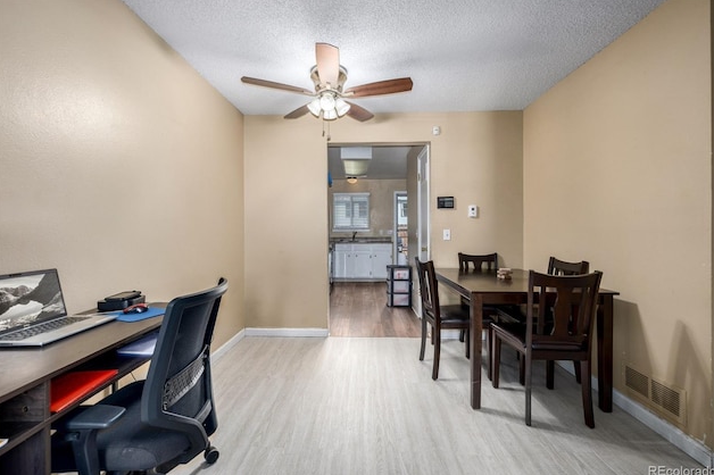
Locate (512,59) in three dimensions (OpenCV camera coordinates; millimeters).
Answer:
(1191, -1364, 2393)

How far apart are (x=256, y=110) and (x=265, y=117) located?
0.45ft

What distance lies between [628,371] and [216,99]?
3.82 metres

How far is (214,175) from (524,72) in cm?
281

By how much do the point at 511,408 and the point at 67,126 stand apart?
293 centimetres

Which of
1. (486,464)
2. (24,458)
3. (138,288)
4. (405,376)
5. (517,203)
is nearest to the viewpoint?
(24,458)

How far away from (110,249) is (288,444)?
144 cm

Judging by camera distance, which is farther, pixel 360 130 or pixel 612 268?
pixel 360 130

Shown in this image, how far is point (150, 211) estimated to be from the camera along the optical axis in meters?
2.02

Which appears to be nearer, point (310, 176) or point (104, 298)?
point (104, 298)

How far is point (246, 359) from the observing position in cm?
284

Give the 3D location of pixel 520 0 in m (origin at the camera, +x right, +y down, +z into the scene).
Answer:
(0.93, -1.35, 1.78)

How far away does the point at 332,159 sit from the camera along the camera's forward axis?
5933mm

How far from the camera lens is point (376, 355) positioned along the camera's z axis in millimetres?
2943

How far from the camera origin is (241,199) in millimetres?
3434

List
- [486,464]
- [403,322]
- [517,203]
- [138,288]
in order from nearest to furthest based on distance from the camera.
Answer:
[486,464]
[138,288]
[517,203]
[403,322]

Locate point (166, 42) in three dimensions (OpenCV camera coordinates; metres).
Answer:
(-1.32, -1.35, 2.17)

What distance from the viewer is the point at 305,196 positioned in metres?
3.46

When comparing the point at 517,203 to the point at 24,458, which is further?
the point at 517,203

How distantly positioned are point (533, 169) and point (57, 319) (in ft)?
12.4

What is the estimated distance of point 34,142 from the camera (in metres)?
1.31

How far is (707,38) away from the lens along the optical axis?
1.55 metres

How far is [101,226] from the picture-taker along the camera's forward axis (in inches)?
64.8
